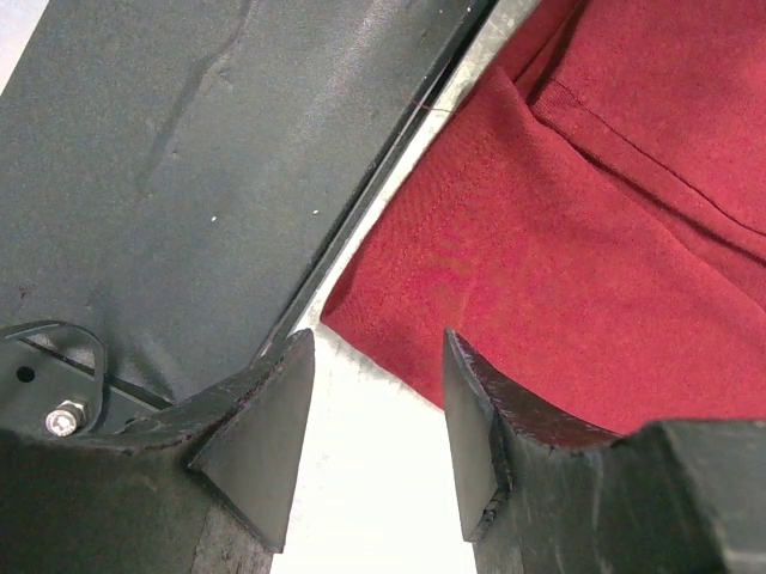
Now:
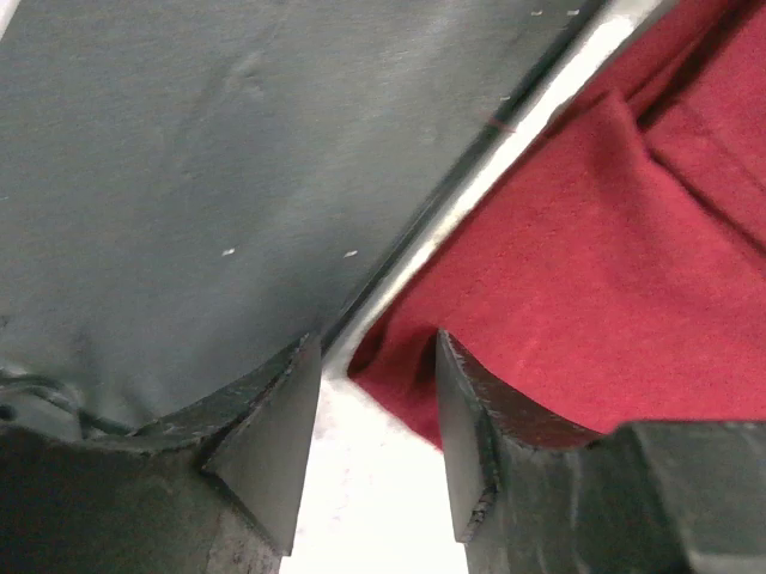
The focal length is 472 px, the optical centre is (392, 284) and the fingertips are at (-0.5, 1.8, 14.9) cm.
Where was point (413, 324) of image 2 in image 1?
[372, 272]
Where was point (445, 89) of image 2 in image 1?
[376, 74]
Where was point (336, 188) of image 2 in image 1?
[298, 158]
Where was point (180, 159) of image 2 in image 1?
[168, 142]
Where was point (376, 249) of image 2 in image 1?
[335, 207]
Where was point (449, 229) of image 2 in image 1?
[392, 188]
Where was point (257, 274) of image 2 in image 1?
[238, 235]
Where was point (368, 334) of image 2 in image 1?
[336, 283]
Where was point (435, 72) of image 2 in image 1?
[367, 61]
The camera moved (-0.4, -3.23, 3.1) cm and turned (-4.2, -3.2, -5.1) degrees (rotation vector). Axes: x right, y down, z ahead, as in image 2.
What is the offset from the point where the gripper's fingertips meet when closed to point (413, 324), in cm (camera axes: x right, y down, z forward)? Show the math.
Match in image 1: (372, 272)
Lens distortion: small
Without the rotation = (372, 272) rotated by (4.2, 3.2, 5.1) degrees = (401, 237)
Parallax in y = 237 − 324 = -87 px
Pixels from centre = 237 − 284 = -47 px
Depth = (focal length × move down − pixels from centre × move ahead) / parallax = (472 × (-3.23) − (-47) × 3.1) / (-87) = (-1524.56 − (-145.7)) / (-87) = -1378.86 / (-87) = 15.8 cm
Right of the camera = (x − centre x) × depth / focal length = (413 − 392) × 15.8 / 472 = 0.7 cm
Down from the camera = (y − centre y) × depth / focal length = (324 − 284) × 15.8 / 472 = 1.3 cm
From the fingertips = (right, down, depth) − fingertips = (0.7, 1.3, 15.8) − (-0.5, 1.8, 14.9) = (1.2, -0.5, 0.9) cm
Between the fingers? maybe
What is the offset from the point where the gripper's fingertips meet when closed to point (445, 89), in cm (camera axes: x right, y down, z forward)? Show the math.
Match in image 1: (376, 74)
Lens distortion: small
Without the rotation = (376, 74) rotated by (4.2, 3.2, 5.1) degrees = (423, 31)
Parallax in y = 31 − 89 = -58 px
Pixels from centre = 31 − 284 = -253 px
Depth = (focal length × move down − pixels from centre × move ahead) / parallax = (472 × (-3.23) − (-253) × 3.1) / (-58) = (-1524.56 − (-784.3)) / (-58) = -740.26 / (-58) = 12.8 cm
Right of the camera = (x − centre x) × depth / focal length = (445 − 392) × 12.8 / 472 = 1.4 cm
Down from the camera = (y − centre y) × depth / focal length = (89 − 284) × 12.8 / 472 = -5.3 cm
From the fingertips = (right, down, depth) − fingertips = (1.4, -5.3, 12.8) − (-0.5, 1.8, 14.9) = (1.9, -7.1, -2.1) cm
Between the fingers? no
